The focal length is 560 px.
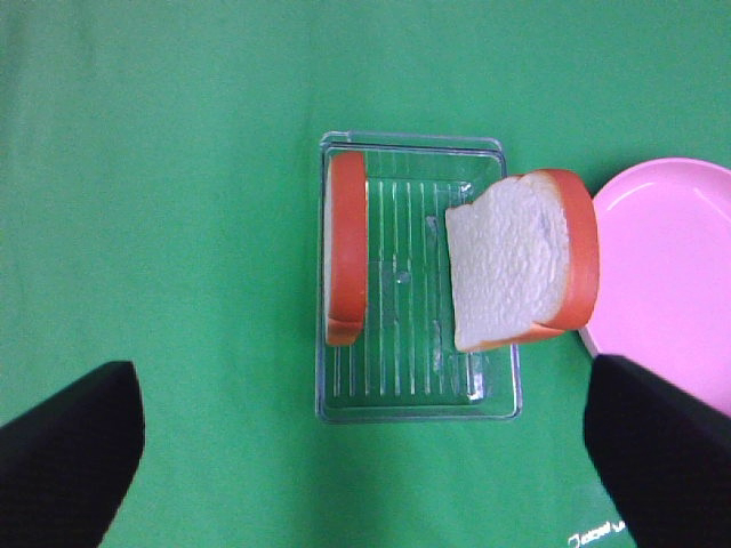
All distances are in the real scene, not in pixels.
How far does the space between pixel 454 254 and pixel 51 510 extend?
0.35 meters

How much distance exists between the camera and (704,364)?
17.44 inches

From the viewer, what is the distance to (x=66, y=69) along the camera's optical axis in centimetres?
42.5

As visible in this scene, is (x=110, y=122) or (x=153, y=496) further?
(x=110, y=122)

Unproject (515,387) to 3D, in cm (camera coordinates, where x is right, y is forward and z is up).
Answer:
(10.1, 37.6, -9.2)

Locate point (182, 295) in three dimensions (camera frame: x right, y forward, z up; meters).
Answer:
(-0.128, 0.399, -0.033)

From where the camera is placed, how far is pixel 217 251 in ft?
1.34

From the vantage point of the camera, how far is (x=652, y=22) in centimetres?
52.4

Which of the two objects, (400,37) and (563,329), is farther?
(400,37)

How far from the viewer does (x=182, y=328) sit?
39.4cm

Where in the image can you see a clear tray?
(411, 142)

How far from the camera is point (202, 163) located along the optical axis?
16.70 inches

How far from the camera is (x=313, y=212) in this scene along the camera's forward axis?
0.43 metres

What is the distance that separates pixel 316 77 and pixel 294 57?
0.02 metres

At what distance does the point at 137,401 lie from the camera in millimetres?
119

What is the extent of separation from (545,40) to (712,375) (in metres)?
0.31

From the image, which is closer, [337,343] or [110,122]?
[337,343]

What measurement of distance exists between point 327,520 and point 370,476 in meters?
0.04
